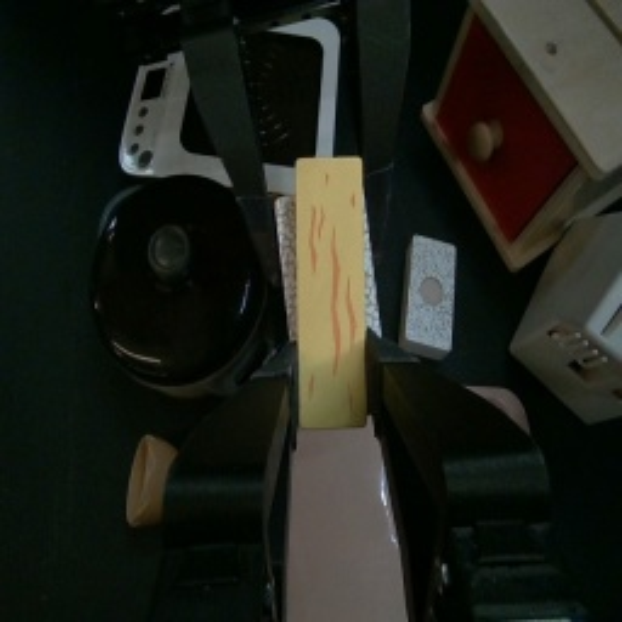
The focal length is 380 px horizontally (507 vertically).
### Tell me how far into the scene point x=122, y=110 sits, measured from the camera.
Approx. 345 millimeters.

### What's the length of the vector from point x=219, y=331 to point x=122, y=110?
Approx. 224 millimeters.

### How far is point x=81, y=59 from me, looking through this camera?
Approx. 363 millimeters.

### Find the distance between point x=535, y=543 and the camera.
Approx. 70 millimeters.

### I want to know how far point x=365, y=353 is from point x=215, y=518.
Approx. 73 millimeters.

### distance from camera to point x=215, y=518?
Approx. 71 millimeters.

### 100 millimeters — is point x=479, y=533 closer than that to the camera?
Yes.

